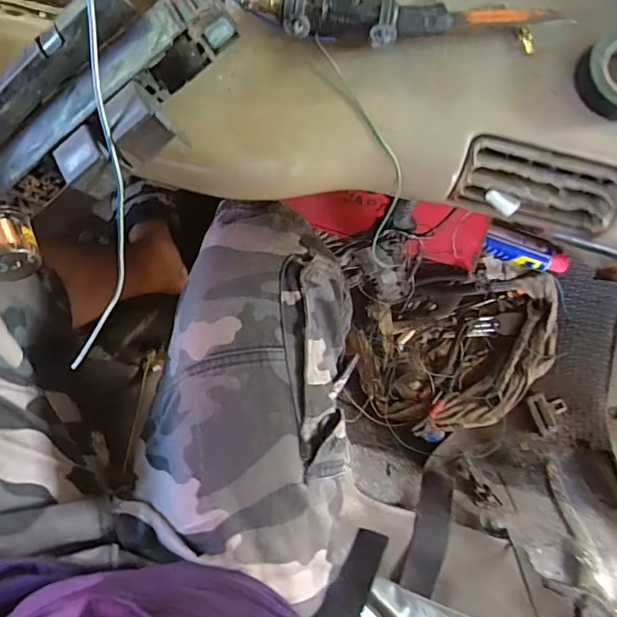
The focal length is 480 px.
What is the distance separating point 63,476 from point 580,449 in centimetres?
85.1

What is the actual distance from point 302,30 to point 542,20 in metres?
0.150

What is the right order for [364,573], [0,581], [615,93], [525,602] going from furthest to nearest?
1. [525,602]
2. [364,573]
3. [0,581]
4. [615,93]

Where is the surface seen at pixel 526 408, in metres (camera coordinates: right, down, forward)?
(0.395, 0.179, 0.915)

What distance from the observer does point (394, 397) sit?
873 mm

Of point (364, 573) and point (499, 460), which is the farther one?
point (499, 460)

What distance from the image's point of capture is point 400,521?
2.201ft

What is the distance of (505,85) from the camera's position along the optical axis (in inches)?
12.10

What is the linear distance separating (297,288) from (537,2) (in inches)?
9.98

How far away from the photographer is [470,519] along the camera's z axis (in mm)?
728

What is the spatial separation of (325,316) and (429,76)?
214mm

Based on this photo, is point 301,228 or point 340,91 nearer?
point 340,91

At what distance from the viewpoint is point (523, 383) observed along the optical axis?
897 mm

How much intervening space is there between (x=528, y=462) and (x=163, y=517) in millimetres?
701

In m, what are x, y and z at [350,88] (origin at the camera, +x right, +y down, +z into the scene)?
(0.027, -0.141, 0.298)

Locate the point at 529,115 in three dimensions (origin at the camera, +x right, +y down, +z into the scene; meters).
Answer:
(0.142, -0.125, 0.308)

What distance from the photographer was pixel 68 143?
261mm

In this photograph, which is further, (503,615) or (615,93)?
(503,615)

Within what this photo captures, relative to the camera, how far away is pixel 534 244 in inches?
34.21

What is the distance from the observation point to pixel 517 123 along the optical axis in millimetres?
309

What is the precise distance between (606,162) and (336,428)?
10.94 inches

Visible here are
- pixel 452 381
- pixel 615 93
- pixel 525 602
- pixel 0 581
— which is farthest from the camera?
pixel 452 381

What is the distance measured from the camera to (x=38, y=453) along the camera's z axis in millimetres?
413
